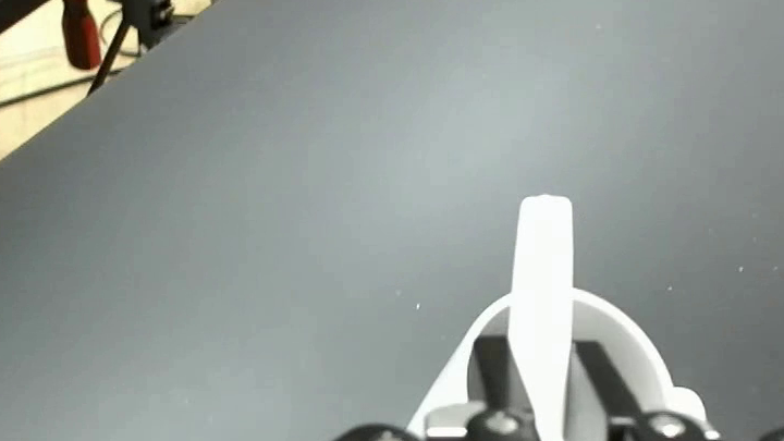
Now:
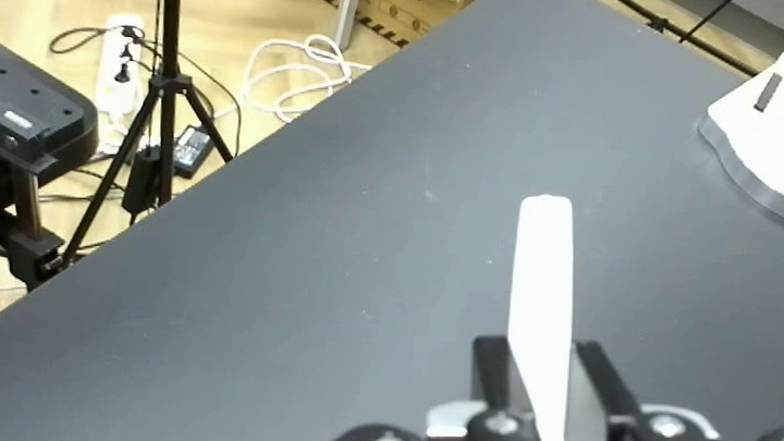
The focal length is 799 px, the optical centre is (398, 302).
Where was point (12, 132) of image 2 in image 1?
out of view
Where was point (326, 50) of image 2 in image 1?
out of view
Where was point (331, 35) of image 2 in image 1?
out of view
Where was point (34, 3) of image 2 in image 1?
out of view
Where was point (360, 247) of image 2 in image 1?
[472, 6]
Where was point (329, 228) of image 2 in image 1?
out of view
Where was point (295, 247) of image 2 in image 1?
[410, 3]
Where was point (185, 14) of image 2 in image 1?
out of view
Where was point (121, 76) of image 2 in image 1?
out of view
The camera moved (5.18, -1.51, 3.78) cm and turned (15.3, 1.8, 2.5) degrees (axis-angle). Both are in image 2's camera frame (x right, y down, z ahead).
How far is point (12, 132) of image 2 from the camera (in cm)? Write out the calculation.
Match in image 1: out of view, so can't triangulate
Depth ≈ 47.8 cm
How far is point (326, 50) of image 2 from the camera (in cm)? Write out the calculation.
Match in image 1: out of view, so can't triangulate
Depth ≈ 215.9 cm
